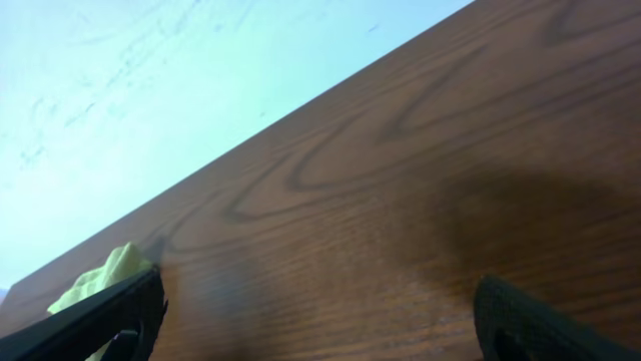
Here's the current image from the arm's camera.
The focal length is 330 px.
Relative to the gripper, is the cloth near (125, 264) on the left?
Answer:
yes
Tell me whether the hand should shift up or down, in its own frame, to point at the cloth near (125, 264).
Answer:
down
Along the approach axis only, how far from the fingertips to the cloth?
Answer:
0.219 m
